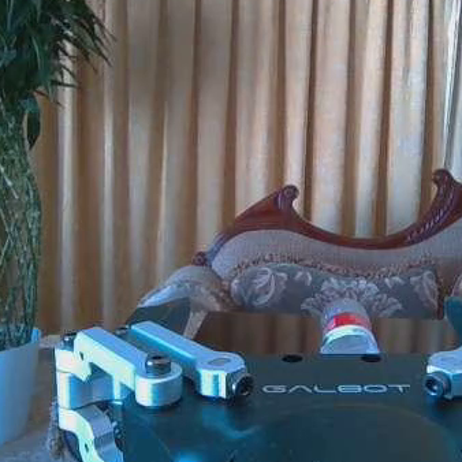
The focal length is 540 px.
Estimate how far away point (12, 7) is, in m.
1.720
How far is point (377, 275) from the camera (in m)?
1.784
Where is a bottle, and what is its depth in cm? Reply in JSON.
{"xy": [346, 325], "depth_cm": 61.0}
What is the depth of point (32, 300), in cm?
191.8
